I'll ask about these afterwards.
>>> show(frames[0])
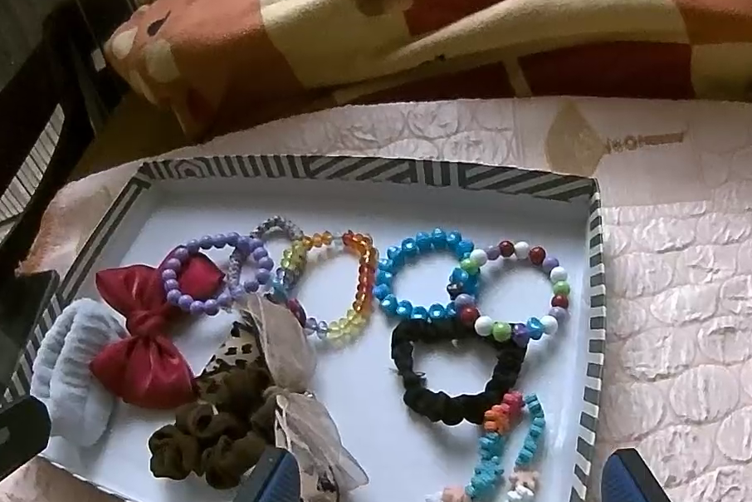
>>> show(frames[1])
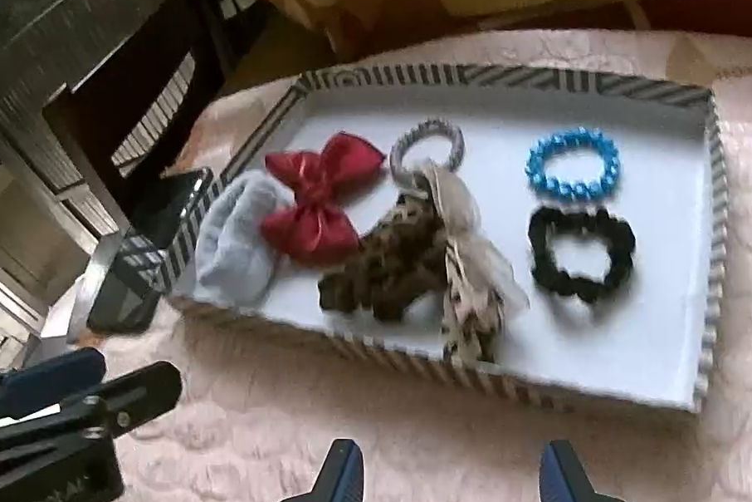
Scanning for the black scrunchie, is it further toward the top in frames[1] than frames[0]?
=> yes
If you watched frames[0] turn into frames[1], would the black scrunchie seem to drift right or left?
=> right
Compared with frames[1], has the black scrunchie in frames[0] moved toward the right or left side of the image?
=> left
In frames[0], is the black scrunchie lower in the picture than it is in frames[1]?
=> yes
